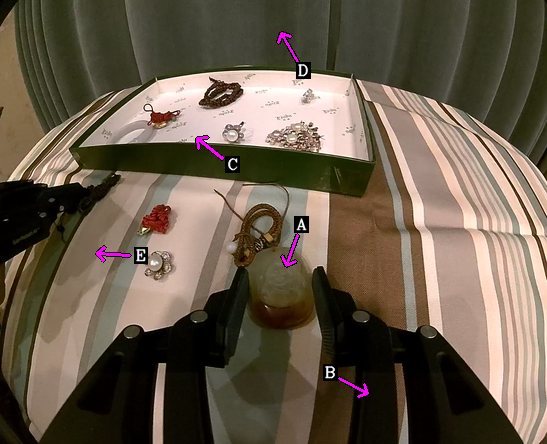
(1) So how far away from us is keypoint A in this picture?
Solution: about 11.9 cm
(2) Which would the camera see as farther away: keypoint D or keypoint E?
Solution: keypoint D
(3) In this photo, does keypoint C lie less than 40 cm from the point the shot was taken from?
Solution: yep
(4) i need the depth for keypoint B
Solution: about 4.3 cm
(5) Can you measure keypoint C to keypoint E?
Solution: about 14.9 cm
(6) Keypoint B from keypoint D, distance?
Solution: about 71.4 cm
